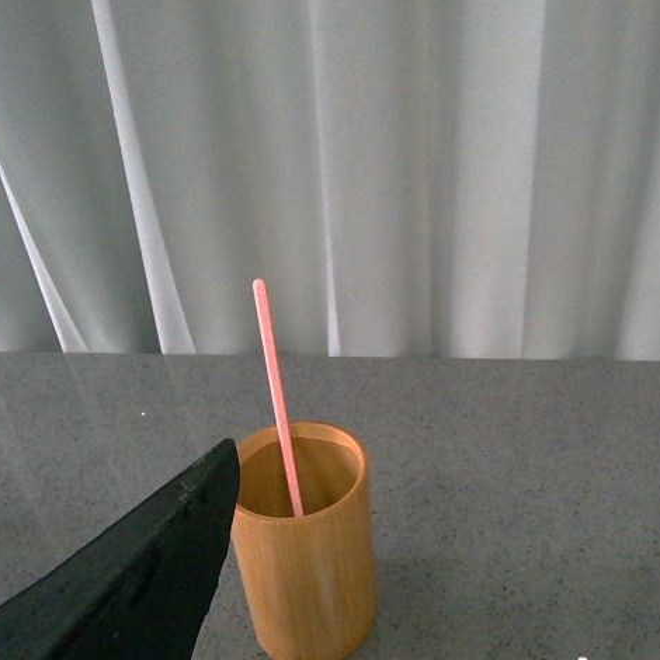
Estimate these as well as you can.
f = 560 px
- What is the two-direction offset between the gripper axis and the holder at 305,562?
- The in-plane displacement from the gripper axis to the holder at 305,562 amounts to 6.4 centimeters to the left and 18.1 centimeters down.
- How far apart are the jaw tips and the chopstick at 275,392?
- I'd put it at 25.2 centimeters.
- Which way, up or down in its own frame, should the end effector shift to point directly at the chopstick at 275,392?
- For pointing at the chopstick at 275,392, the required vertical shift in the gripper frame is down.
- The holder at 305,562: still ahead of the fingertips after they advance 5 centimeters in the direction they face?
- Yep
